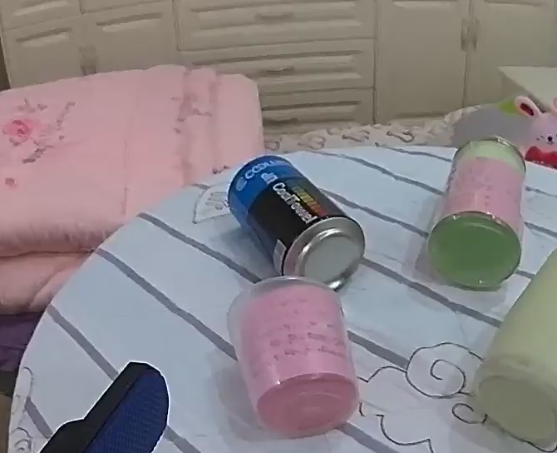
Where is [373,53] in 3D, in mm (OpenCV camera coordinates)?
(364, -690, 1942)

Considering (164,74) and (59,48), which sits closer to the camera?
(164,74)

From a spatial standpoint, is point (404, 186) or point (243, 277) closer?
point (243, 277)

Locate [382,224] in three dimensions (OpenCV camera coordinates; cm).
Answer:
(8.7, -0.2, 42.3)

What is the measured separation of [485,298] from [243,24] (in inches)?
70.09

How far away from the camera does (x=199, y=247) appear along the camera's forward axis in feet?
1.37

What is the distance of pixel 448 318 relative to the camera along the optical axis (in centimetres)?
32.2

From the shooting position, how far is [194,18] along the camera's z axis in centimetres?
186.4

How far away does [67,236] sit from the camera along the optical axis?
0.83m

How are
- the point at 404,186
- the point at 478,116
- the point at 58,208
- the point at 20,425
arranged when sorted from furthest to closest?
the point at 478,116, the point at 58,208, the point at 404,186, the point at 20,425

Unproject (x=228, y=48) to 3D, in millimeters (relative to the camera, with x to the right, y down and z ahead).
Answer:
(-215, -690, 1932)

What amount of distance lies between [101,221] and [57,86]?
0.81 m

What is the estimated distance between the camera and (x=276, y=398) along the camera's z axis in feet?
0.77

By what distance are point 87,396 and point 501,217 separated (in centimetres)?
28.9

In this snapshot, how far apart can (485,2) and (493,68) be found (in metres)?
0.29

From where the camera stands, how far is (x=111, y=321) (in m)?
0.35

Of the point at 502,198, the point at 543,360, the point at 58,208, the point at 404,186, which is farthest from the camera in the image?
the point at 58,208

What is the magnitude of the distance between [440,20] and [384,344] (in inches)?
73.82

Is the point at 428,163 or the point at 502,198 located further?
the point at 428,163

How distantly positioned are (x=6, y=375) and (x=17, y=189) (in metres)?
0.44

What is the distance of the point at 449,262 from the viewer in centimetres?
33.9

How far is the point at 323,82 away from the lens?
78.95 inches

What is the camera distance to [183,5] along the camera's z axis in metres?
1.84
